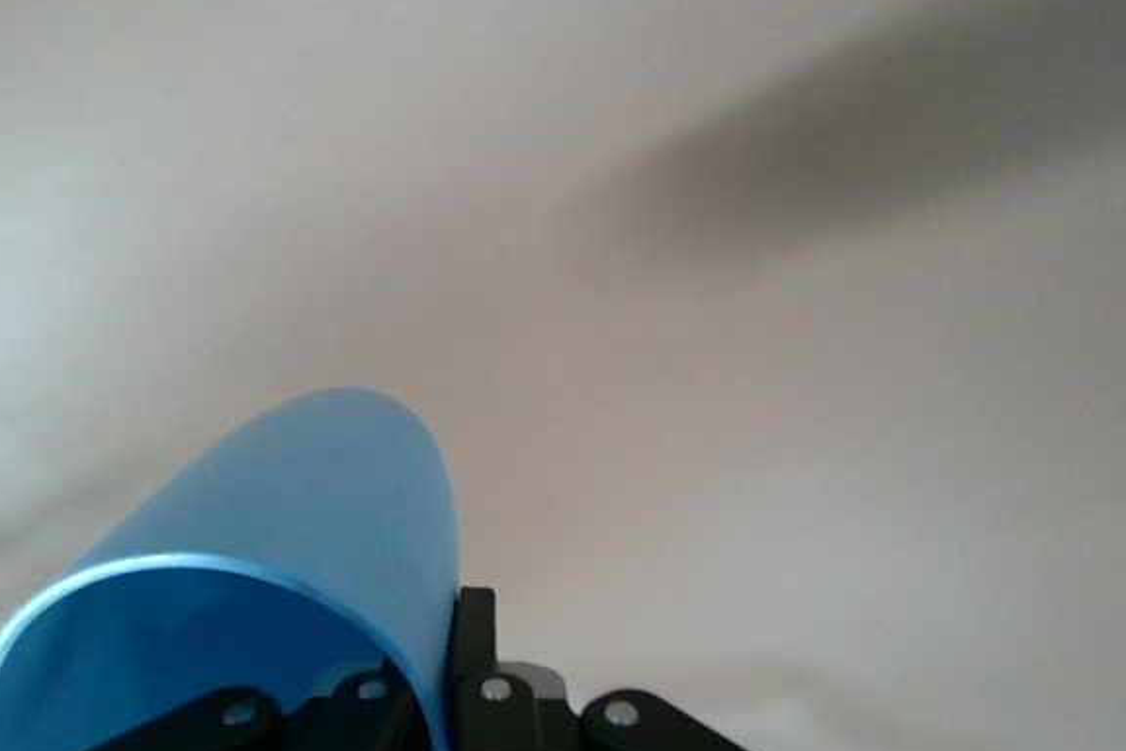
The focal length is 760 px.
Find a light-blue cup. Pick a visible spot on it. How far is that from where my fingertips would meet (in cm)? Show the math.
Where the fingertips would meet: pixel (455, 632), depth ~ 16.4 cm
Light-blue cup: pixel (290, 564), depth ~ 11.7 cm
Ahead = object depth - fingertip depth = 11.7 - 16.4 = -4.7 cm
Right of the fingertips ~ -2.3 cm
Down from the fingertips ~ -2.8 cm
Total distance = sqrt(ahead**2 + right**2 + down**2) = sqrt((-4.7)**2 + (-2.3)**2 + (-2.8)**2) = 5.9 cm
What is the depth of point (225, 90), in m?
0.401
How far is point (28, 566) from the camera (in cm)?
80.5
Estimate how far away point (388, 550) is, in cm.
13.5
